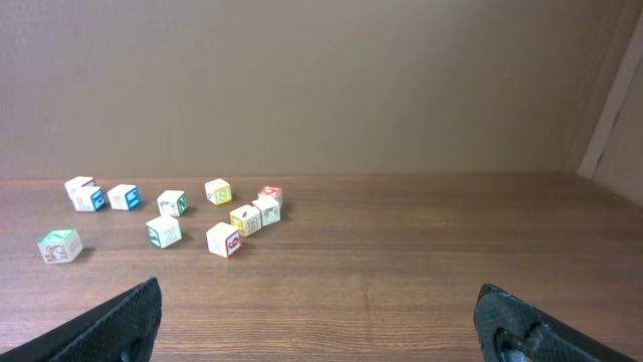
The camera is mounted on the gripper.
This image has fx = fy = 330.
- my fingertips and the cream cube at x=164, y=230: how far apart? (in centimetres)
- About 38.7 centimetres.
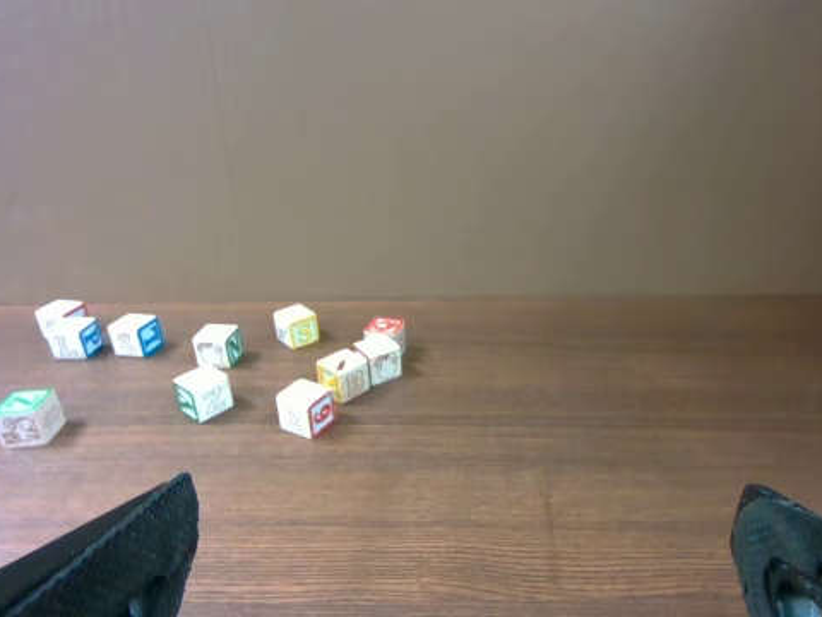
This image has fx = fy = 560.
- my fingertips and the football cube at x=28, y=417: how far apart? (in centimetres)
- About 43.4 centimetres.
